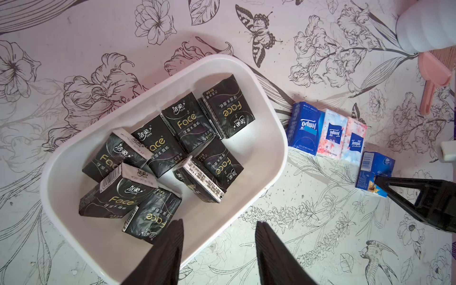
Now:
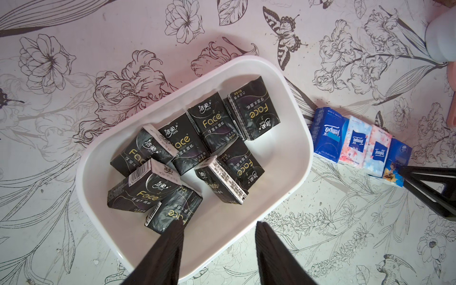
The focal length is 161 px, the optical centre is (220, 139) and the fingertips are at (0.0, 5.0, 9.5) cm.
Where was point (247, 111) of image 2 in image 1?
[220, 110]
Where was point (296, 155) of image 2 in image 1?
[272, 151]
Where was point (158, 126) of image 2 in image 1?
[132, 130]
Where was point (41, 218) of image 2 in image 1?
[12, 232]
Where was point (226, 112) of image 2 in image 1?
[201, 112]
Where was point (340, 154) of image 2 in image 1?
[318, 147]
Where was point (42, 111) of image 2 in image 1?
[7, 120]
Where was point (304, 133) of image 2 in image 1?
[277, 128]
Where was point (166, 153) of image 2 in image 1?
[139, 156]
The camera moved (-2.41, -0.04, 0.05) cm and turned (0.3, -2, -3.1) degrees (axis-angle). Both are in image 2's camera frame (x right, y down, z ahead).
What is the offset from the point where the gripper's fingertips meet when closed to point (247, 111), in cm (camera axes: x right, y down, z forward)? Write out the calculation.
Same point in image 1: (220, 110)
Lens distortion: small
Corrected for the turn = (220, 110) rotated by (-0.3, 2, 3.1) degrees = (227, 111)
Parallax in x = 227 − 247 = -20 px
Pixels from centre = 227 − 220 = 7 px
Depth = (focal length × move right − pixels from centre × move ahead) / parallax = (161 × (-2.41) − 7 × 0.05) / (-20) = (-388.01 − 0.35) / (-20) = -388.36 / (-20) = 19.4 cm
Right of the camera ≈ 3.2 cm
Down from the camera ≈ -3.2 cm
Offset = (right, down, depth) − fingertips = (3.2, -3.2, 19.4) − (0.0, 5.0, 9.5) = (3.2, -8.2, 9.9) cm
If I closed now, would that point be between the fingertips? no
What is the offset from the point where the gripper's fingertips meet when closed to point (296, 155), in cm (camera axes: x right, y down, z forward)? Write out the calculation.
Same point in image 1: (272, 151)
Lens distortion: small
Corrected for the turn = (272, 151) rotated by (-0.3, 2, 3.1) degrees = (278, 155)
Parallax in x = 278 − 296 = -18 px
Pixels from centre = 278 − 220 = 58 px
Depth = (focal length × move right − pixels from centre × move ahead) / parallax = (161 × (-2.41) − 58 × 0.05) / (-18) = (-388.01 − 2.9) / (-18) = -390.91 / (-18) = 21.7 cm
Right of the camera ≈ 10.4 cm
Down from the camera ≈ 2.0 cm
Offset = (right, down, depth) − fingertips = (10.4, 2.0, 21.7) − (0.0, 5.0, 9.5) = (10.4, -3.0, 12.2) cm
If I closed now, would that point be between the fingertips? no
